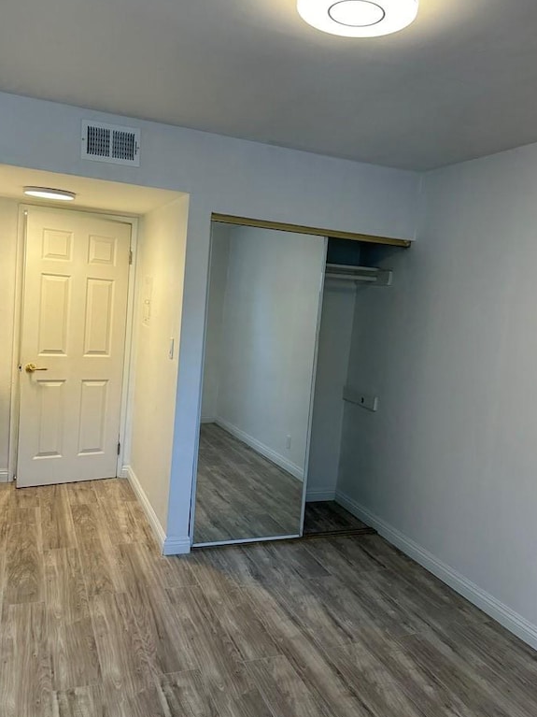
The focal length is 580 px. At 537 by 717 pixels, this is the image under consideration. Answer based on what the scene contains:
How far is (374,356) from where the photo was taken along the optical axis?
13.9 ft

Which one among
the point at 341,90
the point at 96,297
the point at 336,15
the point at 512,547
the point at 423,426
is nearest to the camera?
the point at 336,15

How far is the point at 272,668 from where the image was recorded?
2.49m

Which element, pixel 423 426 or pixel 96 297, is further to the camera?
pixel 96 297

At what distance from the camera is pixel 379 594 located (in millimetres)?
3225

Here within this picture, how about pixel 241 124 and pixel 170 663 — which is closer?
pixel 170 663

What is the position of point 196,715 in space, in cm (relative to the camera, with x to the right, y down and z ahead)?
(-27, 134, 218)

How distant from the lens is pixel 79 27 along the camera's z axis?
206cm

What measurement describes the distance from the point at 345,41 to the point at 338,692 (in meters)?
2.47

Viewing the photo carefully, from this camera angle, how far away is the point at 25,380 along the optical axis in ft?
14.1

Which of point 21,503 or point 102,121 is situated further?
point 21,503

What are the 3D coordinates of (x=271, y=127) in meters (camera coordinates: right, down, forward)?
(0.02, -1.20, 3.05)

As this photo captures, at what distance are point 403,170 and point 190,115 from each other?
1492 mm

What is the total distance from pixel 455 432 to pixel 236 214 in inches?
70.5

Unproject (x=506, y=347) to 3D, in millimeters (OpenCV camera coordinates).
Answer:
(1253, -59, 3052)

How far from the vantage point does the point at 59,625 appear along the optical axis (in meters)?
2.69

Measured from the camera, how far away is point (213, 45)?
210cm

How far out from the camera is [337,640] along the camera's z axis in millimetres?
2746

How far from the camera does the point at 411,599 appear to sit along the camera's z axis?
3.19 meters

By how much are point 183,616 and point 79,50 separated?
8.29 ft

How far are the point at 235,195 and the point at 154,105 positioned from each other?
70cm

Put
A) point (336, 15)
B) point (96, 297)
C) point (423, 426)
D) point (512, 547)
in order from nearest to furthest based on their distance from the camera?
point (336, 15)
point (512, 547)
point (423, 426)
point (96, 297)

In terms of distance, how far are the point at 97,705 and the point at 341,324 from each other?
304cm
